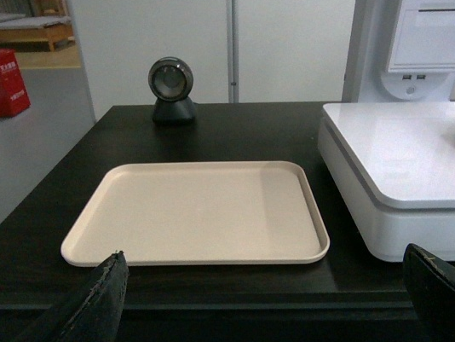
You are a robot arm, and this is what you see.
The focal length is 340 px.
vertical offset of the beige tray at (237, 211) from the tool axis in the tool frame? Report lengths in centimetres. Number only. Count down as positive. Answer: 20.0
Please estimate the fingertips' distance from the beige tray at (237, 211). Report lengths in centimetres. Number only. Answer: 35.7
